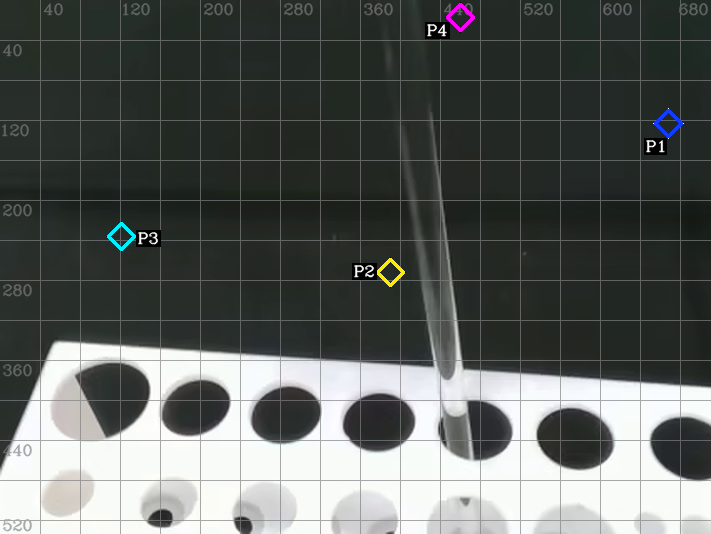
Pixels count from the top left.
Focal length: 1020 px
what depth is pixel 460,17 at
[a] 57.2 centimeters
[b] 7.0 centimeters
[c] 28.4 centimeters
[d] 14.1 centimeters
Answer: a
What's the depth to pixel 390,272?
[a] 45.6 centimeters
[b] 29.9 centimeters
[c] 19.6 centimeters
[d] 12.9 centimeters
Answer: a
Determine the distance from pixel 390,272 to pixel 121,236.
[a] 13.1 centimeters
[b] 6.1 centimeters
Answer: a
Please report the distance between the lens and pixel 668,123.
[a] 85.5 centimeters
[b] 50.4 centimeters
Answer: b
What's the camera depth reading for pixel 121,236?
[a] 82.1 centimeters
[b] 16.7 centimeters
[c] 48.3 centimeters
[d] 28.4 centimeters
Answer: c
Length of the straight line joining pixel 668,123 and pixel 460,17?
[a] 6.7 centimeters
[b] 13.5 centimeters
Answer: b
